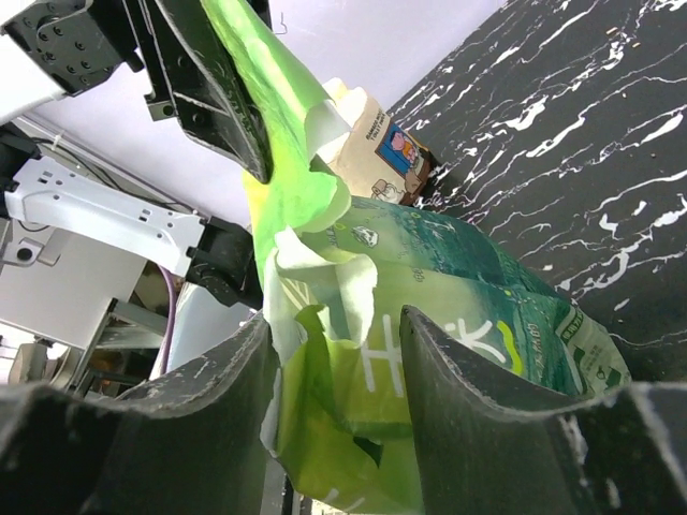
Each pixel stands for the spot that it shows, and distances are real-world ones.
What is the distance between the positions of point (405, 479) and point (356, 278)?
6.3cm

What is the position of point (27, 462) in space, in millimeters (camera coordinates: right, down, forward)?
(-26, 17, 34)

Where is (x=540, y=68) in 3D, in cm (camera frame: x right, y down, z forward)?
(19.4, -19.6, 42.0)

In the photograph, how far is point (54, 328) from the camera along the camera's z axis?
2148 mm

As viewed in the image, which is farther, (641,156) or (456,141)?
(456,141)

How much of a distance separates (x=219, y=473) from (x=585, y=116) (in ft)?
1.261

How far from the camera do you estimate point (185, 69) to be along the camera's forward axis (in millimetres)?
218

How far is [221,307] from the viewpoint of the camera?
797mm

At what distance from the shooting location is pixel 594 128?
1.092 feet

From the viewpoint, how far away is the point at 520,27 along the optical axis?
0.485 meters

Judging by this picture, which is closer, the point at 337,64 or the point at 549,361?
the point at 549,361

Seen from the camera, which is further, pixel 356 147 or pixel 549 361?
pixel 356 147

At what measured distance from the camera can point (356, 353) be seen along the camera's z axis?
130 mm

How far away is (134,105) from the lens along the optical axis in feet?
2.305

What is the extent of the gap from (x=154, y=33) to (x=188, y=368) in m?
0.191

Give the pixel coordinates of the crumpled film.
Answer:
(335, 317)

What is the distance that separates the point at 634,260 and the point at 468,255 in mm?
120

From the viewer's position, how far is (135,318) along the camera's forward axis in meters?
2.416
